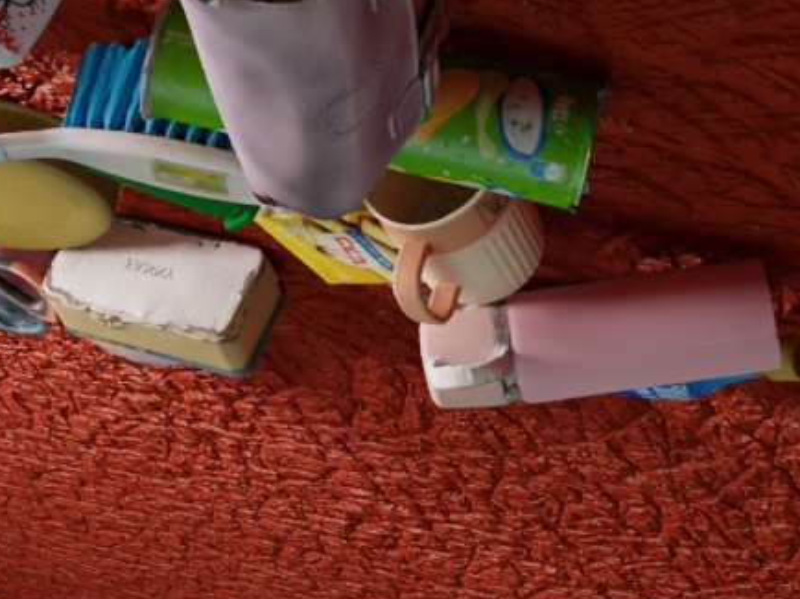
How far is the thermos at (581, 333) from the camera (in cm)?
97.6
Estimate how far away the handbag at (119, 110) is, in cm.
106.9
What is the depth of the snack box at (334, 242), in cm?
110.2
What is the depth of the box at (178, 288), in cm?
126.3
